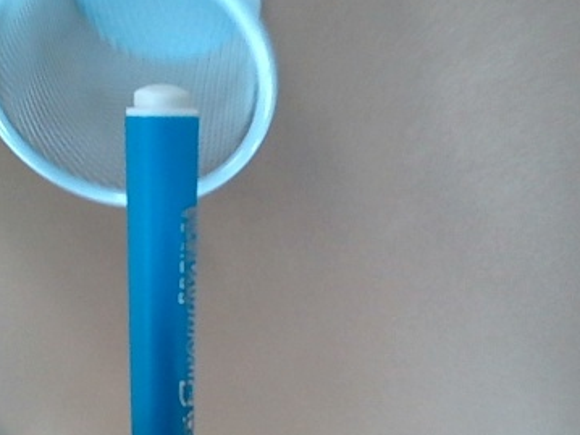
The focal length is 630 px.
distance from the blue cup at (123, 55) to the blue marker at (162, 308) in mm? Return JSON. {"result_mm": 167}
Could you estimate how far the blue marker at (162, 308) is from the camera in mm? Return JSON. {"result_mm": 134}
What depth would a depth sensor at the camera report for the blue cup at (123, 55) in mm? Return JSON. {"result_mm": 268}
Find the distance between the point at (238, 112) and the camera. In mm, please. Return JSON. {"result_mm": 207}
